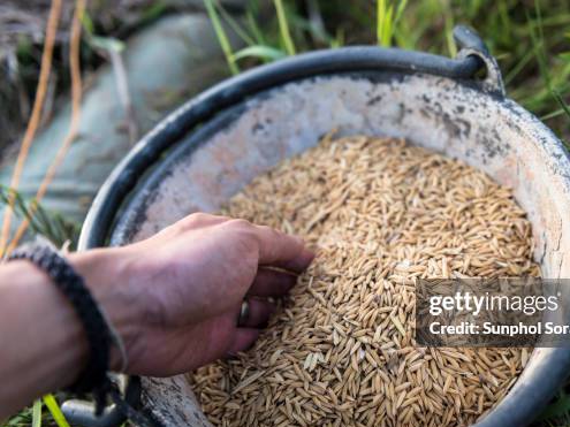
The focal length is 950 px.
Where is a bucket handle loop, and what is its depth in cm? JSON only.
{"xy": [480, 53], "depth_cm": 57.6}
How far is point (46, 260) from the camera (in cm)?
45.8
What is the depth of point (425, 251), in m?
0.581
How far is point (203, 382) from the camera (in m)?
0.575
